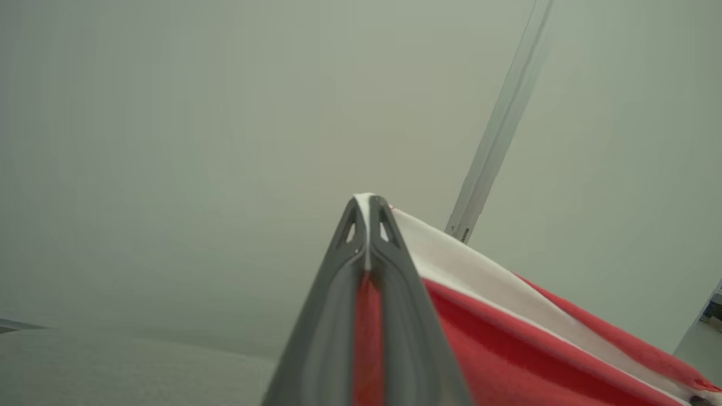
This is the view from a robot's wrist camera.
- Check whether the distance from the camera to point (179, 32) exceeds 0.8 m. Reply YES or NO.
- NO
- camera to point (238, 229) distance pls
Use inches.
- Maybe 21.2 in.
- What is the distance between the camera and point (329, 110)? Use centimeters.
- 49.7 cm from the camera.
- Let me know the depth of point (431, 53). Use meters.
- I'd say 0.496 m.
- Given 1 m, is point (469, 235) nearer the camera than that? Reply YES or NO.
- YES
